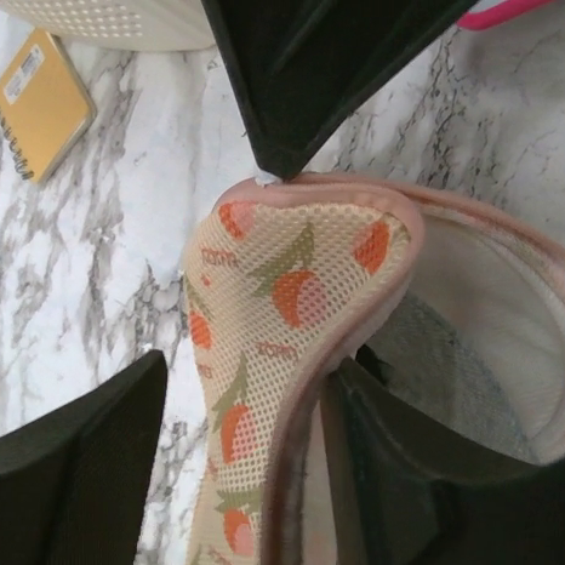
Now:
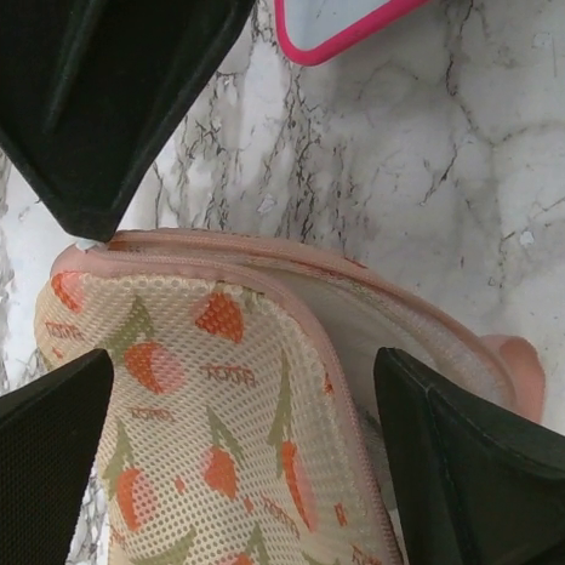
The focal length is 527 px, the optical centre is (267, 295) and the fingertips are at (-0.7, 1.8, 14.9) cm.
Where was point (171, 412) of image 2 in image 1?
[298, 351]
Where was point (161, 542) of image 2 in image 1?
[247, 481]
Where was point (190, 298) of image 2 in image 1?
[358, 226]
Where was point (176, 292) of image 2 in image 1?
[347, 219]
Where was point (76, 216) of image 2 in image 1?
[272, 153]
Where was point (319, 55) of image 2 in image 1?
[486, 19]
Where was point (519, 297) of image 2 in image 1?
out of view
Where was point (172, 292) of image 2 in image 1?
[344, 219]
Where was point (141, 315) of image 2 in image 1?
[305, 243]
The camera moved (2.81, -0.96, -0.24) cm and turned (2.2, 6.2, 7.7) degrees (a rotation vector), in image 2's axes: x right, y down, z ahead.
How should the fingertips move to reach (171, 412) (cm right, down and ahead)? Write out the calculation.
Same point in image 1: (298, 351)
Lens distortion: small
Corrected for the turn = (298, 351) rotated by (-2.2, -6.2, -7.7) degrees = (250, 371)
Shift in x = 250 − 171 = 79 px
Pixels from centre = 250 − 267 = -17 px
Depth = (focal length × move right − pixels from centre × move ahead) / shift = (527 × 2.81 − (-17) × (-0.24)) / 79 = (1480.87 − 4.08) / 79 = 1476.79 / 79 = 18.7 cm
Right of the camera = (x − centre x) × depth / focal length = (171 − 267) × 18.7 / 527 = -3.4 cm
Down from the camera = (y − centre y) × depth / focal length = (412 − 295) × 18.7 / 527 = 4.2 cm
Offset = (right, down, depth) − fingertips = (-3.4, 4.2, 18.7) − (-0.7, 1.8, 14.9) = (-2.7, 2.4, 3.8) cm
If I closed now, would that point be between the fingertips? no
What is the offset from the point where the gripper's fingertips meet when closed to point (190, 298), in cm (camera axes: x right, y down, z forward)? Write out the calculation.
Same point in image 1: (358, 226)
Lens distortion: small
Corrected for the turn = (358, 226) rotated by (-2.2, -6.2, -7.7) degrees = (292, 240)
Shift in x = 292 − 190 = 102 px
Pixels from centre = 292 − 267 = 25 px
Depth = (focal length × move right − pixels from centre × move ahead) / shift = (527 × 2.81 − 25 × (-0.24)) / 102 = (1480.87 − (-6)) / 102 = 1486.87 / 102 = 14.6 cm
Right of the camera = (x − centre x) × depth / focal length = (190 − 267) × 14.6 / 527 = -2.1 cm
Down from the camera = (y − centre y) × depth / focal length = (298 − 295) × 14.6 / 527 = 0.1 cm
Offset = (right, down, depth) − fingertips = (-2.1, 0.1, 14.6) − (-0.7, 1.8, 14.9) = (-1.4, -1.7, -0.3) cm
If I closed now, would that point be between the fingertips? maybe
